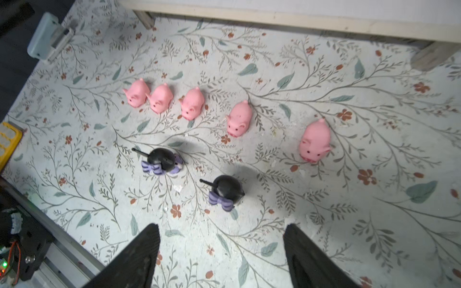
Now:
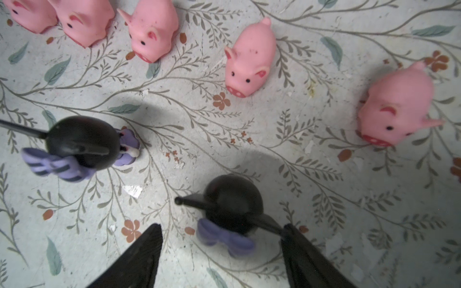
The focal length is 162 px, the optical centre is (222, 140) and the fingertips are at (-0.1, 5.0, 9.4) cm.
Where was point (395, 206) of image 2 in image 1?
[325, 198]
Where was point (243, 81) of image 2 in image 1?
[234, 130]
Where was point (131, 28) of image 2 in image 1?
[182, 107]
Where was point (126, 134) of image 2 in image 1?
[177, 156]
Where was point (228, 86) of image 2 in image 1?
[228, 131]
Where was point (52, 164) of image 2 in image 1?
[153, 166]
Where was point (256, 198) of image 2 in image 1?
[236, 185]
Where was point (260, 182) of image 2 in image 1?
[246, 183]
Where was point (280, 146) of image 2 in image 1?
[257, 163]
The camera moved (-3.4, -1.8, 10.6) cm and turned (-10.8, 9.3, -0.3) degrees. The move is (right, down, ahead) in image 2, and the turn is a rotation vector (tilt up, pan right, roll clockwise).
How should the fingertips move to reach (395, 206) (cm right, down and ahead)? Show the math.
Same point in image 1: (325, 198)
Lens distortion: small
Without the rotation = (325, 198) rotated by (10.8, -9.3, 0.3) degrees = (287, 163)
Disparity in x = 287 - 395 = -108 px
Pixels from centre = 287 - 222 = 65 px
Depth = (focal length * move right - pixels from centre * move ahead) / disparity = (162 * (-3.4) - 65 * 10.6) / (-108) = (-550.8 - 689) / (-108) = -1239.8 / (-108) = 11.5 cm
Right of the camera: about 12.4 cm
Down from the camera: about 4.4 cm
Offset = (right, down, depth) - fingertips = (12.4, 4.4, 11.5) - (-0.1, 5.0, 9.4) = (12.5, -0.6, 2.1) cm
Between the fingers? no
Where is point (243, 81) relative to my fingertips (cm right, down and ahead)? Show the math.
Same point in image 1: (234, 130)
Lens distortion: small
Without the rotation = (234, 130) rotated by (10.8, -9.3, 0.3) degrees = (208, 99)
Disparity in x = 208 - 243 = -35 px
Pixels from centre = 208 - 222 = -14 px
Depth = (focal length * move right - pixels from centre * move ahead) / disparity = (162 * (-3.4) - (-14) * 10.6) / (-35) = (-550.8 - (-148.4)) / (-35) = -402.4 / (-35) = 11.5 cm
Right of the camera: about 1.5 cm
Down from the camera: about -3.9 cm
Offset = (right, down, depth) - fingertips = (1.5, -3.9, 11.5) - (-0.1, 5.0, 9.4) = (1.6, -8.9, 2.1) cm
Between the fingers? no
